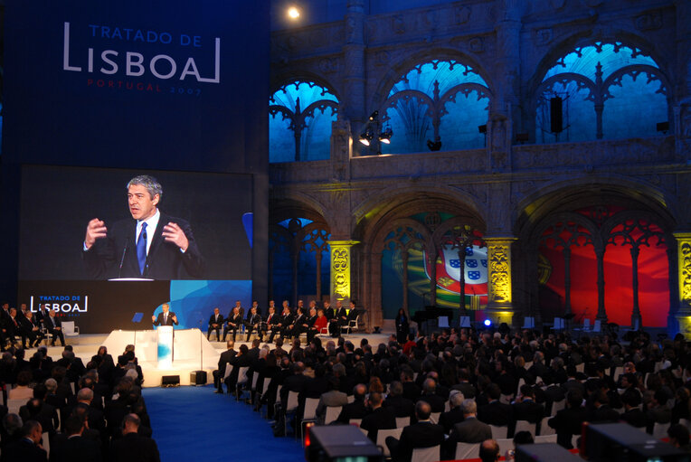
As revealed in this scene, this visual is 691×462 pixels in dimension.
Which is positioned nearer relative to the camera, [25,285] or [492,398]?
[492,398]

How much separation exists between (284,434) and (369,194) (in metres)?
12.1

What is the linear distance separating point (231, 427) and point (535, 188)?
39.3 ft

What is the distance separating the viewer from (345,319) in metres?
18.6

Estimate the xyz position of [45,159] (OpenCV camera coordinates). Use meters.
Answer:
(-8.07, -1.92, 18.53)

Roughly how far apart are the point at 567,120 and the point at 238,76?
1036 centimetres

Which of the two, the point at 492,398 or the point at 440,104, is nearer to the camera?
the point at 492,398

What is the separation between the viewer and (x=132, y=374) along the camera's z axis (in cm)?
849

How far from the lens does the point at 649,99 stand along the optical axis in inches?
818

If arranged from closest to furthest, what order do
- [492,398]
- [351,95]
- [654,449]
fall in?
[654,449] < [492,398] < [351,95]

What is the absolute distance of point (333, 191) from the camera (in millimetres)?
21219

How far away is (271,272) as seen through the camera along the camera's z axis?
24.6m

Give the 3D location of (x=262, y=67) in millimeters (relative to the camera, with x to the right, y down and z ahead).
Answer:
(-2469, -4884, 20547)

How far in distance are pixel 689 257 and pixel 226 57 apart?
45.1 feet

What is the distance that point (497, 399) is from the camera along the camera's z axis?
721 cm

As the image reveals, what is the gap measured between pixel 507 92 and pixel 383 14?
477 cm

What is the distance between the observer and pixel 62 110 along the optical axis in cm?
1878

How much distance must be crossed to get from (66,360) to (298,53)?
15072 mm

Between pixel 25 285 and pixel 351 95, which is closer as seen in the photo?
pixel 25 285

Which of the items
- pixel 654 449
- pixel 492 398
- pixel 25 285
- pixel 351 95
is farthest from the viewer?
pixel 351 95

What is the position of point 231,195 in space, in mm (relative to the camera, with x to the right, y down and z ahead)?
(-3291, -1023, 19969)

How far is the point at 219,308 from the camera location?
19453 mm

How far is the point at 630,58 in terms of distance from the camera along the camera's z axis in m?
20.9
